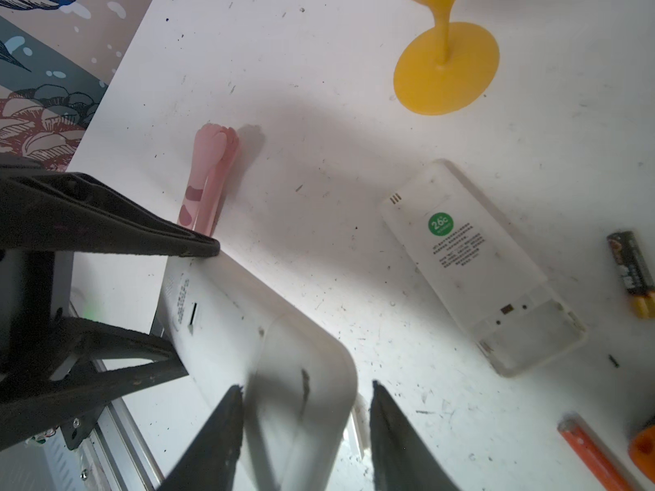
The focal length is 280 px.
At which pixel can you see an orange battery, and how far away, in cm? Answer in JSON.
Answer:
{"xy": [588, 446], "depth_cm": 15.2}

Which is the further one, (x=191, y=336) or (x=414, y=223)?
(x=414, y=223)

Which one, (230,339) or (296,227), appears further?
(296,227)

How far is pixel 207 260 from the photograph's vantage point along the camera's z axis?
0.430 ft

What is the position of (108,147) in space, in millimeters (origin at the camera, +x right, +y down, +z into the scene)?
(-336, -141, 396)

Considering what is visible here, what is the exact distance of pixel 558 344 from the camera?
16.4cm

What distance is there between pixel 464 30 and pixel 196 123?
28.9 centimetres

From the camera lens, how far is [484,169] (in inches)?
7.89

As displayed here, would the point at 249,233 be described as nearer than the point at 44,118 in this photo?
Yes

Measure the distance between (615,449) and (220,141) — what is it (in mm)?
332

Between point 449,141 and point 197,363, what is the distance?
0.213 m

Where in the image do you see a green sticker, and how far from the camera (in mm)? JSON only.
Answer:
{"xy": [441, 224], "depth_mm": 187}

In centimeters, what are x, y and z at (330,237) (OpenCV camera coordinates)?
(0.1, -0.7, 23.3)

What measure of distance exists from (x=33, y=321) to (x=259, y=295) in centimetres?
11.5

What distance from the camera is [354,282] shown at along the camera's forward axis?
0.715 ft

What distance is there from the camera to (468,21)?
22.3 cm

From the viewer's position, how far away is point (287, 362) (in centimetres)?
8.3

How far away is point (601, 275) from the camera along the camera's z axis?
0.168m

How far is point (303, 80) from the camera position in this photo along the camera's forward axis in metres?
0.276
